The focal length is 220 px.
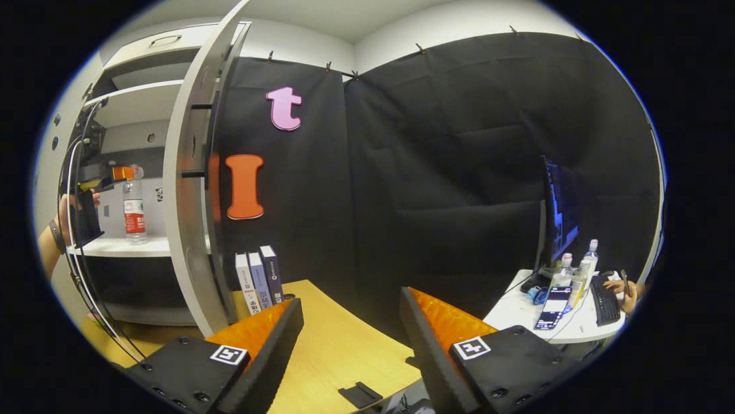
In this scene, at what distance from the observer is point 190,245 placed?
0.678ft

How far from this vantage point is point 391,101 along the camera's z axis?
972mm

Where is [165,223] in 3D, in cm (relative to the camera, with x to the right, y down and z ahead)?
(-21.2, 2.0, 14.6)

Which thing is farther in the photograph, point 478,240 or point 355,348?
point 478,240

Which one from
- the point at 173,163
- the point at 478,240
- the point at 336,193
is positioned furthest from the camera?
the point at 336,193

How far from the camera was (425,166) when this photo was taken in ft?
2.964

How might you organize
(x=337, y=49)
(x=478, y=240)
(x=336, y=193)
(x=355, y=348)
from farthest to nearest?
(x=337, y=49)
(x=336, y=193)
(x=478, y=240)
(x=355, y=348)

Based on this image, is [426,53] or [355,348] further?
[426,53]

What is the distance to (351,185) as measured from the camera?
1131 mm

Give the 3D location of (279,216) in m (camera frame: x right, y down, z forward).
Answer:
(-0.393, 0.046, 0.887)

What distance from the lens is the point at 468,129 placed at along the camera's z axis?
0.753 meters

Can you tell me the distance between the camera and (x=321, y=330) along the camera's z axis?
518mm

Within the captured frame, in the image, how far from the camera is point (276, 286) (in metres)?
0.496

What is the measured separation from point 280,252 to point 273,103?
822mm

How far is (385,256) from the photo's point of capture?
1046mm

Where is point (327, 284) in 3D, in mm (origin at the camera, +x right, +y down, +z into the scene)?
(-205, 466, 1033)

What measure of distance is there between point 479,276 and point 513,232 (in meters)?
0.251

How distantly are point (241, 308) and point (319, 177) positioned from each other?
746mm

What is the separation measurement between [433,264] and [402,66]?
114.9 cm

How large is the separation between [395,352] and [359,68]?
7.436 ft

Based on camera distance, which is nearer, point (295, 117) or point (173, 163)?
point (173, 163)

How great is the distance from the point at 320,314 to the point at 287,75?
127.6cm

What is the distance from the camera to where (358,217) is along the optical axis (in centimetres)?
112.5
